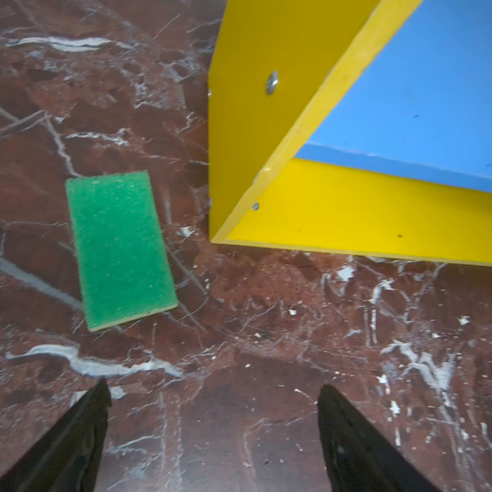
**Question:** Down or up in the picture: which way must the green sponge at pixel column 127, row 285 go to end up at the yellow bottom board at pixel column 332, row 209?
**Answer:** Up.

**Question:** The green sponge: which way does the yellow bottom board at pixel column 332, row 209 have to move to get there, right or left?
**Answer:** Left.

**Question:** Fingers open to 10 cm. Is the green sponge narrow enough for them? Return a boolean.
**Answer:** True

